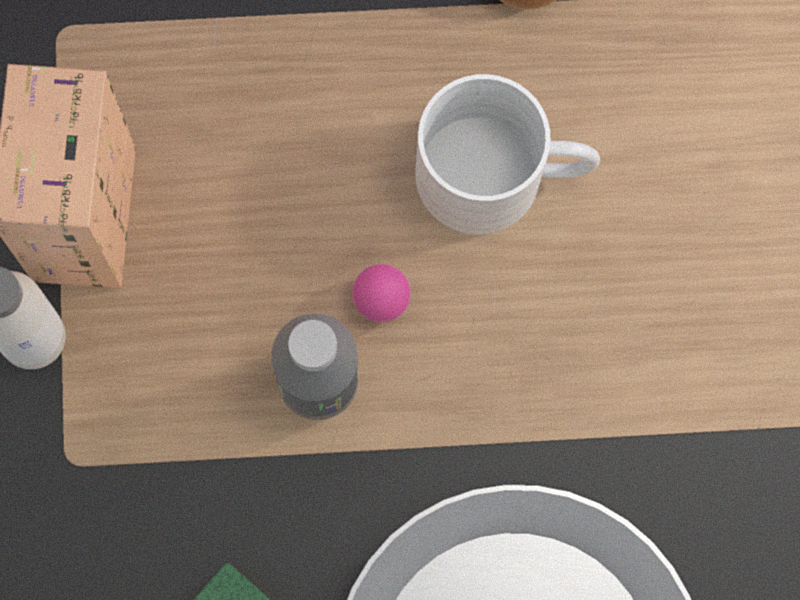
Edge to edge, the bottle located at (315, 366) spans 0.05 m.
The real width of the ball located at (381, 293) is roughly 0.04 m.
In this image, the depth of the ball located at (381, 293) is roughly 1.31 m.
